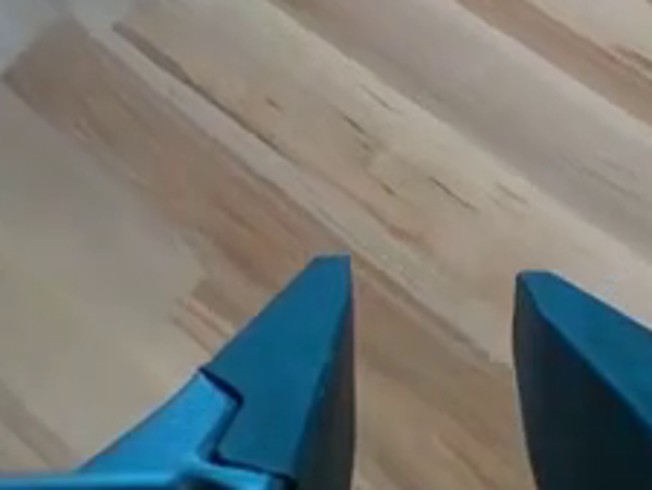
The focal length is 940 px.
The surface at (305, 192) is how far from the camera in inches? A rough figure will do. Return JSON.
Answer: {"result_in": 14}
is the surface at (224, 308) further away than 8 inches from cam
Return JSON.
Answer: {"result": true}
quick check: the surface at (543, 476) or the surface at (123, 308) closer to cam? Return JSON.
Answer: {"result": "surface at (543, 476)"}
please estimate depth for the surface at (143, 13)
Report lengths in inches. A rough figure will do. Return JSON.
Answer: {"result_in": 15}
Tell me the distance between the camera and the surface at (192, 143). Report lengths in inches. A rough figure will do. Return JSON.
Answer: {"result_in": 14}
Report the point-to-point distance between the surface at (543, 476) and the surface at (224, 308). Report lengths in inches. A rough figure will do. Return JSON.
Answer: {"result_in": 10}
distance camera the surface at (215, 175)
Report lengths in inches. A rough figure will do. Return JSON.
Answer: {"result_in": 14}
